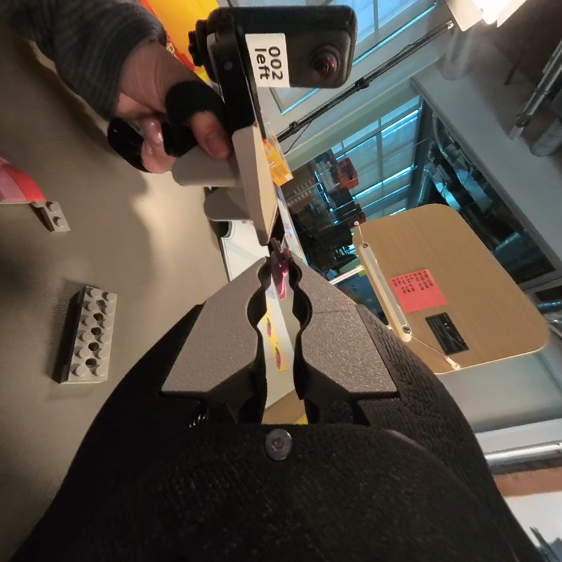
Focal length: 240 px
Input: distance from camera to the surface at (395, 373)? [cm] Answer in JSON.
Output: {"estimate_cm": 6.9}
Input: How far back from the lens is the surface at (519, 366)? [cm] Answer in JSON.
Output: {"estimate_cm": 303.8}
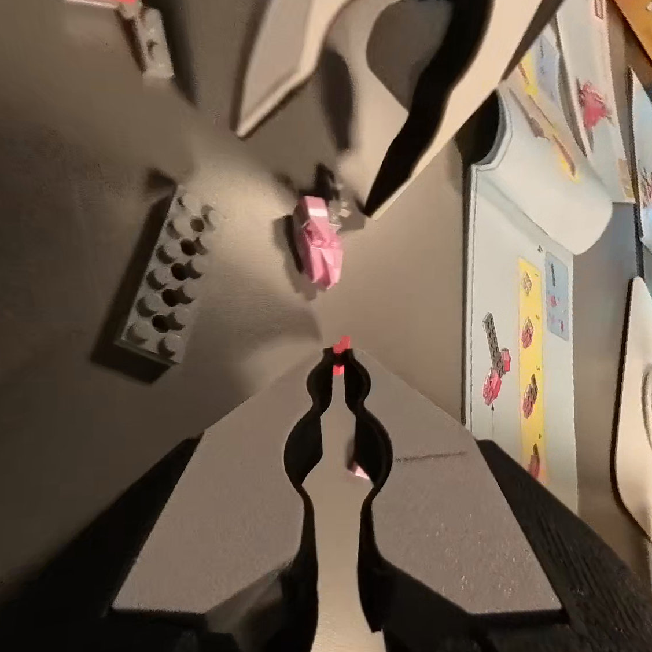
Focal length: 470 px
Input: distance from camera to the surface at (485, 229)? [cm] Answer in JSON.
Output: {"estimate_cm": 26.2}
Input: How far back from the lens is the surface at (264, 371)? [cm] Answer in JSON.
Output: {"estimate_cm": 15.0}
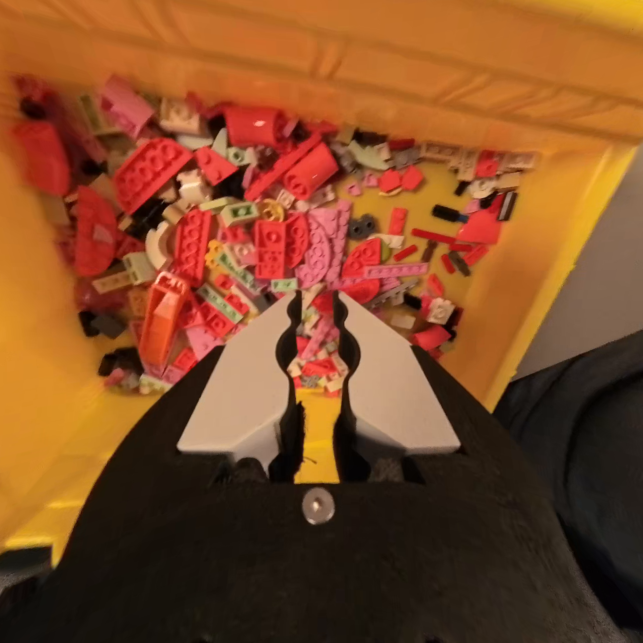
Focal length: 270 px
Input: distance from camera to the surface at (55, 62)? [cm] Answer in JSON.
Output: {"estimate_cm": 10.1}
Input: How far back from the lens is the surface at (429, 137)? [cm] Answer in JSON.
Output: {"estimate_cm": 14.0}
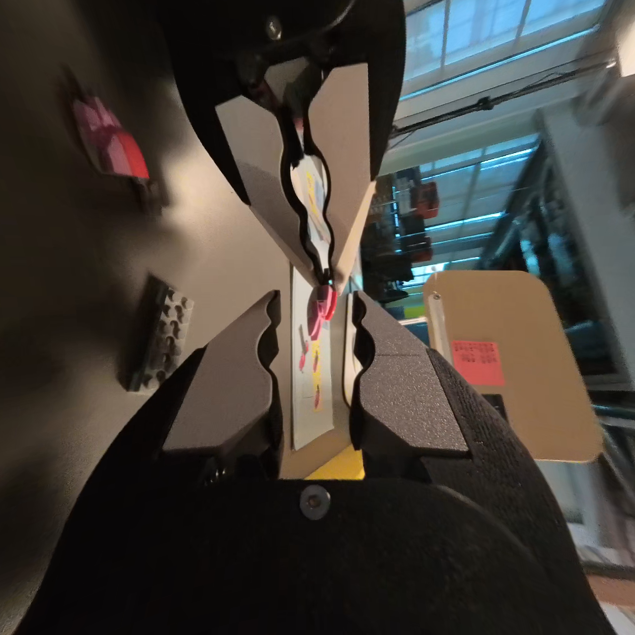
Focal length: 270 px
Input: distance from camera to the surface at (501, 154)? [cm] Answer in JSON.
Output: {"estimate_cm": 386.4}
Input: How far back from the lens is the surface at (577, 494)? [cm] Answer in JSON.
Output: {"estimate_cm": 296.1}
